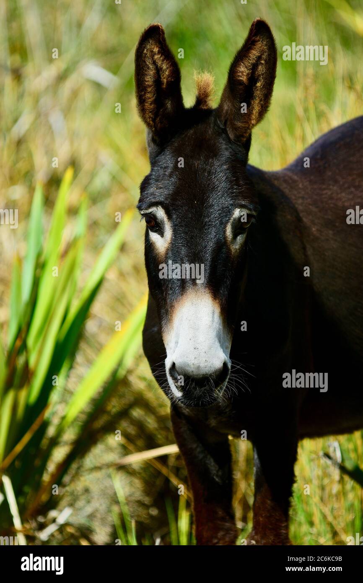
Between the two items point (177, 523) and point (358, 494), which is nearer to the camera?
point (358, 494)

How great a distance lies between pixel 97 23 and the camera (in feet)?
27.6

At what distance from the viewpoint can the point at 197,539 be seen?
3320 mm

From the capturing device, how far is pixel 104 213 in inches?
282

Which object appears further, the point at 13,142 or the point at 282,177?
the point at 13,142

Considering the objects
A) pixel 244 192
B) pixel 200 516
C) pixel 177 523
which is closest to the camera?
pixel 244 192

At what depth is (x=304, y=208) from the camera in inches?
138

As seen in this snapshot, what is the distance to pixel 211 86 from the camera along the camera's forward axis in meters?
3.09

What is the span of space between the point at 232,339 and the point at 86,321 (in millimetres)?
3225

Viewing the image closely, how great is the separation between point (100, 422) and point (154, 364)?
1.92 metres

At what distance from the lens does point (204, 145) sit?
109 inches

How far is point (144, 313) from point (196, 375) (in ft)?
6.42

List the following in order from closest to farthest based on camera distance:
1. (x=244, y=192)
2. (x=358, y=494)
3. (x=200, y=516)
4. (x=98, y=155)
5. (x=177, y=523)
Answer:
(x=244, y=192) < (x=200, y=516) < (x=358, y=494) < (x=177, y=523) < (x=98, y=155)

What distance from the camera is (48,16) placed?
838 cm

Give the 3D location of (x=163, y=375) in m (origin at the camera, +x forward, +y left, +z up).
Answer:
(3.08, 0.08, -0.38)

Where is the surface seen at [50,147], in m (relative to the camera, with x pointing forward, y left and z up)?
(7.62, 1.48, 1.62)

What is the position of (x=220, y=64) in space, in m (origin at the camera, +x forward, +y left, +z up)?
(6.94, -0.40, 2.33)

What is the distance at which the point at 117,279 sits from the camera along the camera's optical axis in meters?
5.83

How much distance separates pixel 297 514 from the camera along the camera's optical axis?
4.15 m

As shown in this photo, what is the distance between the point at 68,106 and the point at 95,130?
1.52 feet

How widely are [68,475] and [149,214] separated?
3.18 m

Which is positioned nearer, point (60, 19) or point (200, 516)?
point (200, 516)

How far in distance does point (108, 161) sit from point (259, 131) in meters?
2.21
